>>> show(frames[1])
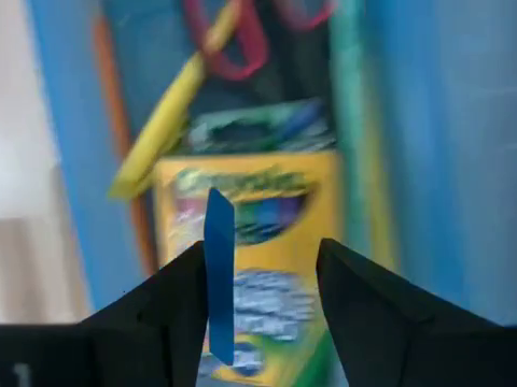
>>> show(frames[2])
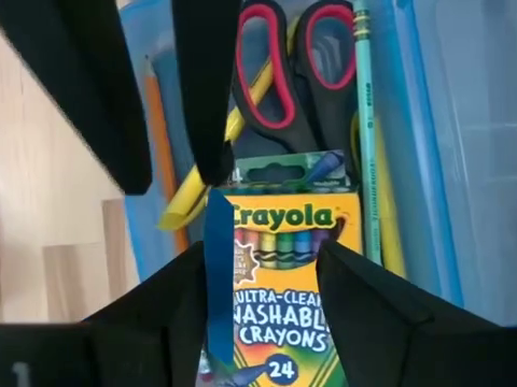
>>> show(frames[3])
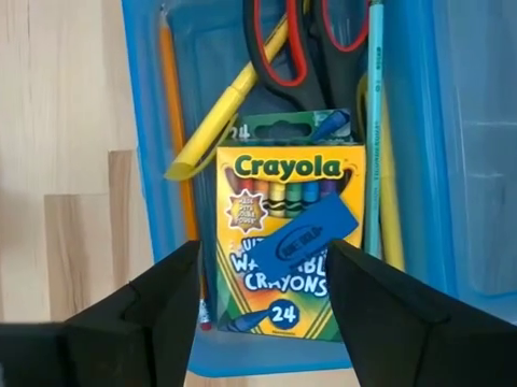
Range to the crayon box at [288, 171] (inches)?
Looks like 6.6 inches.
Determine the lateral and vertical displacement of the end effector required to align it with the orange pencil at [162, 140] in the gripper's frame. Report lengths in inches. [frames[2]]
You'd go 2.0 inches to the left and 0.6 inches up.
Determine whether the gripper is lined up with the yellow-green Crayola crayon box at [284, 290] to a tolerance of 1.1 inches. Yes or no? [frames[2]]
no
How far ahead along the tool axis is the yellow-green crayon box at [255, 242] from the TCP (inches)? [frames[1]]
It's 0.9 inches.
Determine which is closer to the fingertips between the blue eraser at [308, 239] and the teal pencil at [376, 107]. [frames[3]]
The blue eraser is closer.
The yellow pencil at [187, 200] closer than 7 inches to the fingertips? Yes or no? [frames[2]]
yes
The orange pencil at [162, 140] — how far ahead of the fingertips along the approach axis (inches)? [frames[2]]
4.1 inches in the pointing direction.
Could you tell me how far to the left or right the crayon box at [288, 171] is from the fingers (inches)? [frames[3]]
Close to 0.6 inches to the right.
